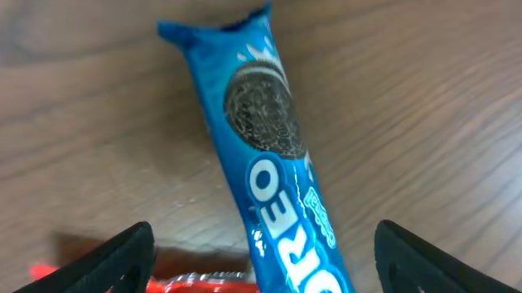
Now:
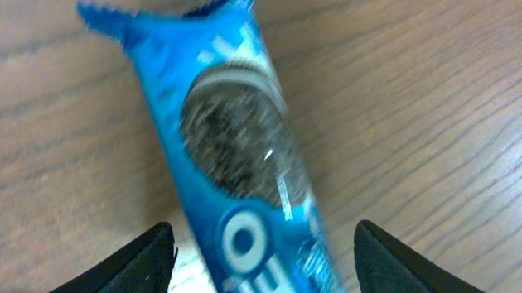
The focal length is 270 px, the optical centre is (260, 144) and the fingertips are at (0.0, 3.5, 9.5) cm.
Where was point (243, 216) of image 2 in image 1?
[264, 163]
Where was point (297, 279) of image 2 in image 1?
[299, 207]
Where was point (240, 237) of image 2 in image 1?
[261, 177]
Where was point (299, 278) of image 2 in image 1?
[300, 207]
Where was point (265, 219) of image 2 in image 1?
[278, 166]
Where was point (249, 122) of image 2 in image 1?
[269, 100]
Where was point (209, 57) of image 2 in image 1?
[244, 57]
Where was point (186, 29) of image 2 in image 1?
[228, 38]
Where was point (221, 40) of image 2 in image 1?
[251, 46]
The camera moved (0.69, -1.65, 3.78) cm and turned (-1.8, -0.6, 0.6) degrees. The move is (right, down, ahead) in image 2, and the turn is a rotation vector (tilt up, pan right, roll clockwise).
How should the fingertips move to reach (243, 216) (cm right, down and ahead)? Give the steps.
Same point in image 1: (264, 163)
Lens distortion: small
Corrected for the turn = (264, 163) rotated by (1.8, 0.6, -0.6) degrees = (267, 154)
Shift in y = 154 − 216 = -62 px
Pixels from centre = 154 − 144 = 10 px
Depth = (focal length × move down − pixels from centre × move ahead) ÷ shift = (270 × (-1.65) − 10 × 3.78) ÷ (-62) = (-445.5 − 37.8) ÷ (-62) = -483.3 ÷ (-62) = 7.8 cm
Right of the camera = (x − centre x) × depth ÷ focal length = (243 − 260) × 7.8 ÷ 270 = -0.5 cm
Down from the camera = (y − centre y) × depth ÷ focal length = (216 − 144) × 7.8 ÷ 270 = 2.1 cm
Offset = (right, down, depth) − fingertips = (-0.5, 2.1, 7.8) − (0.0, 3.5, 9.5) = (-0.5, -1.4, -1.7) cm
Between the fingers? no
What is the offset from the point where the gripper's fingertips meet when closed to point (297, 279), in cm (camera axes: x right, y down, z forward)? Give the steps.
Same point in image 1: (299, 207)
Lens distortion: small
Corrected for the turn = (299, 207) rotated by (1.8, 0.6, -0.6) degrees = (302, 198)
Shift in y = 198 − 279 = -81 px
Pixels from centre = 198 − 144 = 54 px
Depth = (focal length × move down − pixels from centre × move ahead) ÷ shift = (270 × (-1.65) − 54 × 3.78) ÷ (-81) = (-445.5 − 204.12) ÷ (-81) = -649.62 ÷ (-81) = 8.0 cm
Right of the camera = (x − centre x) × depth ÷ focal length = (297 − 260) × 8.0 ÷ 270 = 1.1 cm
Down from the camera = (y − centre y) × depth ÷ focal length = (279 − 144) × 8.0 ÷ 270 = 4.0 cm
Offset = (right, down, depth) − fingertips = (1.1, 4.0, 8.0) − (0.0, 3.5, 9.5) = (1.1, 0.5, -1.5) cm
Between the fingers? yes
